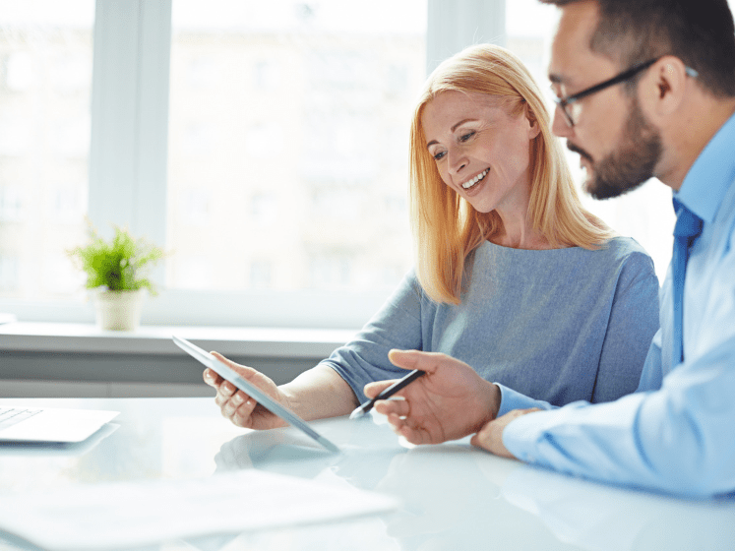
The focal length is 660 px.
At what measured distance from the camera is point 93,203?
2.19 metres

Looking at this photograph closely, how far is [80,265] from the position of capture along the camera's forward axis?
216 centimetres

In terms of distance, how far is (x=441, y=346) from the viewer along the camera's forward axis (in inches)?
57.8

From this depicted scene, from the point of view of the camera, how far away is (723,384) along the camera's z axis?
0.65 metres

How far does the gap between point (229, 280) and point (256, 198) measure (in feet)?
0.97

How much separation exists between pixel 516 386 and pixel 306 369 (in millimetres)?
717

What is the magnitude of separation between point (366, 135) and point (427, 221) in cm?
77

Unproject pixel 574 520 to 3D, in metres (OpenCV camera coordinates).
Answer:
(0.20, 0.24, 0.64)

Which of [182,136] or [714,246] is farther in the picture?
[182,136]

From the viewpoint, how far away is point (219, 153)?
2.21 meters

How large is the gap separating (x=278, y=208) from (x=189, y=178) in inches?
12.5

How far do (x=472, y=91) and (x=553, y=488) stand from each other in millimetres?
892

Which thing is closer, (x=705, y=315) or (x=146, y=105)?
(x=705, y=315)

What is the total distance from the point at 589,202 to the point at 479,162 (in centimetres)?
95

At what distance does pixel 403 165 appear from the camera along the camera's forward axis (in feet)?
7.39

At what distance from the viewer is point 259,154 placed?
2.21m

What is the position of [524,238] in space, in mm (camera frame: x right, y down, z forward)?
(356, -84, 1485)

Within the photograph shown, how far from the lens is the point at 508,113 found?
1404 mm

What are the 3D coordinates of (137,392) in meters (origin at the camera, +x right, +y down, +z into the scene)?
(-0.65, 0.33, 1.86)

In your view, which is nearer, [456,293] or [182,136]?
[456,293]

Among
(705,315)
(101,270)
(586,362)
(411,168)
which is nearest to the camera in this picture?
(705,315)

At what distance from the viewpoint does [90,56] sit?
221 centimetres

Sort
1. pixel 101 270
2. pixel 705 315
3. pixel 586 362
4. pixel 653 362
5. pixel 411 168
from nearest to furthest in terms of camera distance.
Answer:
pixel 705 315 → pixel 653 362 → pixel 586 362 → pixel 411 168 → pixel 101 270
